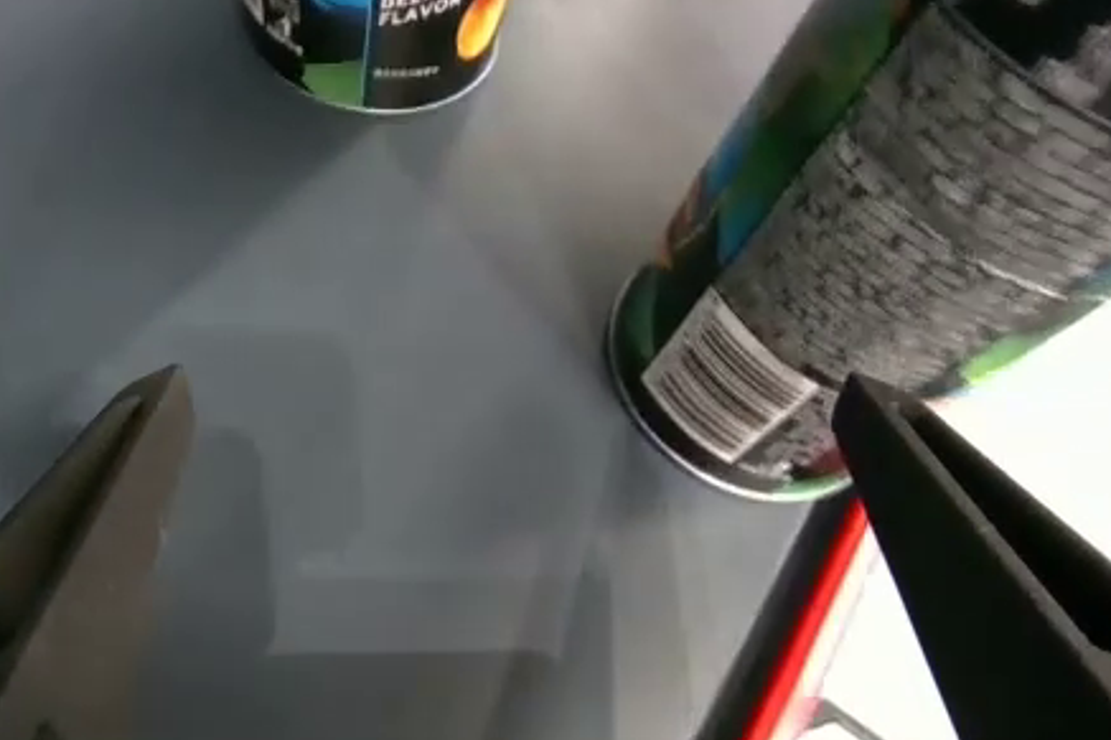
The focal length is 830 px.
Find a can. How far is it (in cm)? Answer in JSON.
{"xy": [374, 31], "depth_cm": 17.6}
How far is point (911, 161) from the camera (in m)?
0.102
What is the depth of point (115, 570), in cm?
9.6
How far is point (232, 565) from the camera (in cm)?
14.8
